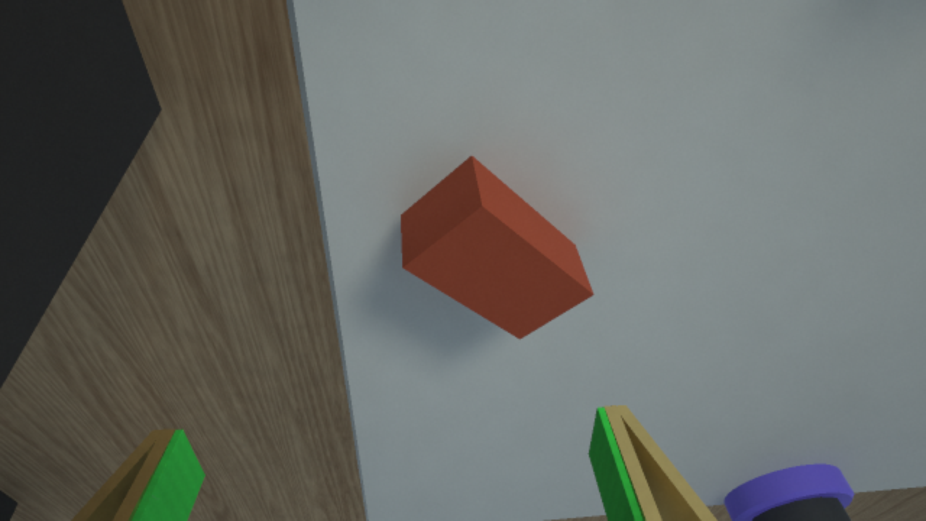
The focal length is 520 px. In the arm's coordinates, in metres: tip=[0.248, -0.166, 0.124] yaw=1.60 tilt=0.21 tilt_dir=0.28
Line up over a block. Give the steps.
Block: pixel (492, 252)
Where the gripper would land: (390, 144)
Offset right in the picture ≈ 0.028 m
Offset up in the picture ≈ -0.025 m
Picture right, in the arm's axes = (cos(yaw), sin(yaw)) = (cos(1.60), sin(1.60)) = (-0.029, 1.000)
Picture up, in the arm's axes = (-sin(yaw), cos(yaw)) = (-1.000, -0.029)
Move = offset right * picture right + offset up * picture up = 0.028 * (-0.029, 1.000) + (-0.025) * (-1.000, -0.029) = (0.024, 0.029) m
New position = tip + move = (0.248, -0.166) + (0.024, 0.029) = (0.272, -0.137) m
Distance to move = sqrt(0.024^2 + 0.029^2) = 0.038 m
Lined up before the move (within 0.02 m)? 0.038 >= 0.02, so no
